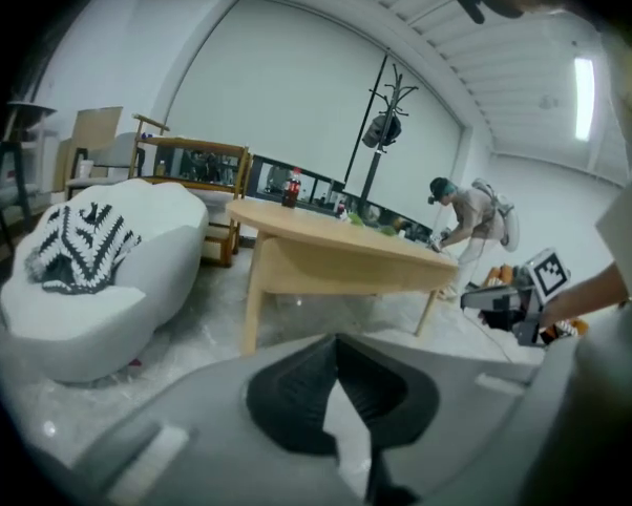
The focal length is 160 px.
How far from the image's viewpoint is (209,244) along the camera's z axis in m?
0.79

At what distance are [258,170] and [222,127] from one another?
473mm

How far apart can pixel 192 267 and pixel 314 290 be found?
1.272 feet

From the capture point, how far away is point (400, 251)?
14.05 inches

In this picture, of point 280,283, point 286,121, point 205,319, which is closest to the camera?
point 280,283

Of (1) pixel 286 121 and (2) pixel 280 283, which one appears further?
(1) pixel 286 121

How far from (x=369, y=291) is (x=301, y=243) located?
22.7 centimetres

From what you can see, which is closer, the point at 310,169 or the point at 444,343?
the point at 444,343

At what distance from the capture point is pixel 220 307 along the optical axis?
0.59 meters

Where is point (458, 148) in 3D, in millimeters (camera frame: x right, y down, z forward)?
(2217, -1709, 1672)

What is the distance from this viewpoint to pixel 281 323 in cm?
61.4

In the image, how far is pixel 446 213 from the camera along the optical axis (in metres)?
1.90

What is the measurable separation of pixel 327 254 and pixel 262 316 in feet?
1.59

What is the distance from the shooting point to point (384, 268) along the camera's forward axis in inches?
13.96

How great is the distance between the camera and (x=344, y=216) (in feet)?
2.33

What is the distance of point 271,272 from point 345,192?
144.5cm

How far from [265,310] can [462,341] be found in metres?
1.20

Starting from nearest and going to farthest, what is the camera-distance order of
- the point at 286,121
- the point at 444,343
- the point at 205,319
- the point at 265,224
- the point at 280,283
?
the point at 265,224 → the point at 280,283 → the point at 205,319 → the point at 444,343 → the point at 286,121

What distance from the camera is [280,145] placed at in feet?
3.88

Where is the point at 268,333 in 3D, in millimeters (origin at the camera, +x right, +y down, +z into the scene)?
(-183, 300, 549)

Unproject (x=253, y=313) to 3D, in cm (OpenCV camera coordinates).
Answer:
(-13.9, 13.2, 32.7)

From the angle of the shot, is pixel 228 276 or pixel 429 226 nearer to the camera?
pixel 228 276

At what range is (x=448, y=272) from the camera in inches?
19.35
